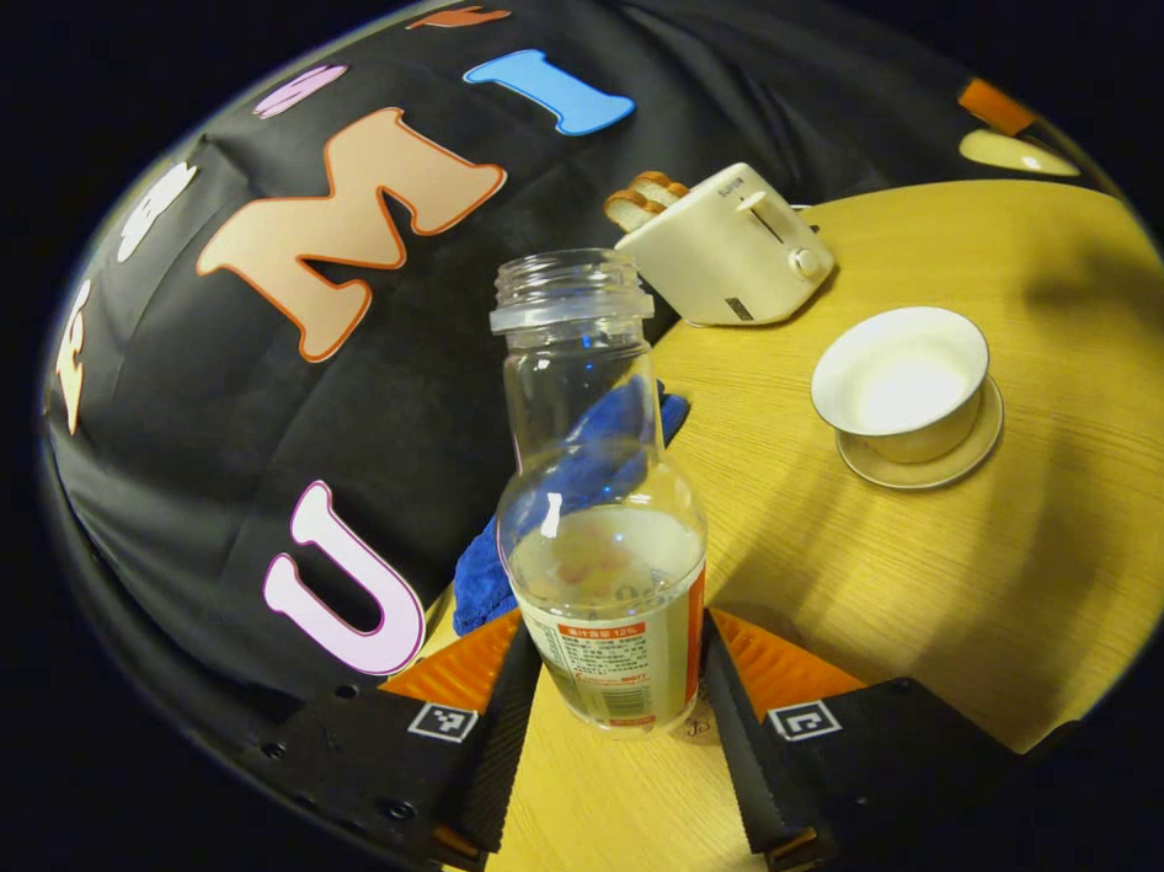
**Question:** open gripper how much for the bottle in cm? Number only.
**Answer:** 4.8

**Question:** Which has the larger distance to the camera, the bottle or the cup?
**Answer:** cup

**Question:** What's the z-distance of the coaster from the camera in cm? Number only.
**Answer:** 14.4

